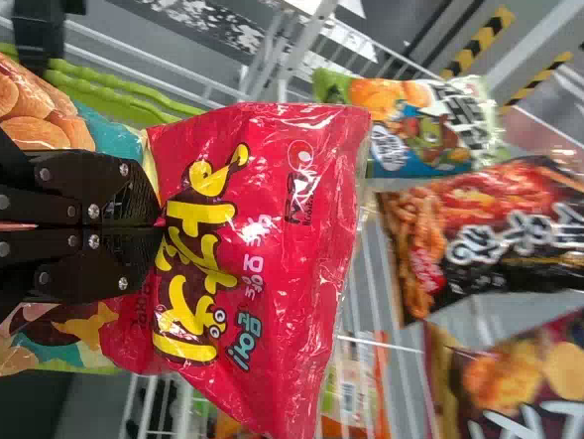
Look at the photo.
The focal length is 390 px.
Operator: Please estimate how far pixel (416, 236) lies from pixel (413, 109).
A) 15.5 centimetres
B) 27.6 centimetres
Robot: A
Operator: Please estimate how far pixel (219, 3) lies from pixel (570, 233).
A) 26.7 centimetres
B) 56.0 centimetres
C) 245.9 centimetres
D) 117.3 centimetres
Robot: C
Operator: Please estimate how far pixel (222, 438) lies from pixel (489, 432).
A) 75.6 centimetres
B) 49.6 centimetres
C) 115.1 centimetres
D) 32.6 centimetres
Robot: D
